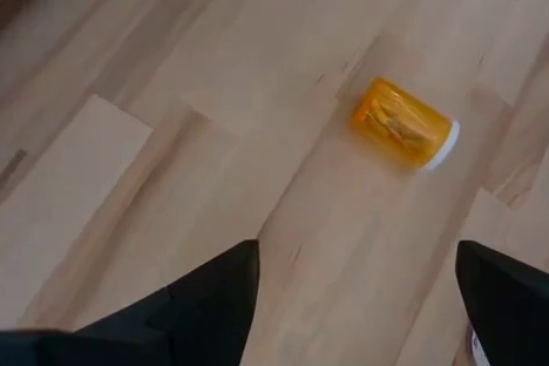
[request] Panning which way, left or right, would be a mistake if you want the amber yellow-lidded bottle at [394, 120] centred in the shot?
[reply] Left.
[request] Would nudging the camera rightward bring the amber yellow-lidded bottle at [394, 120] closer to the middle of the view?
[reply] Yes.
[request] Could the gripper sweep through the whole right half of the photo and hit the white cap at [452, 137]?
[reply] Yes.
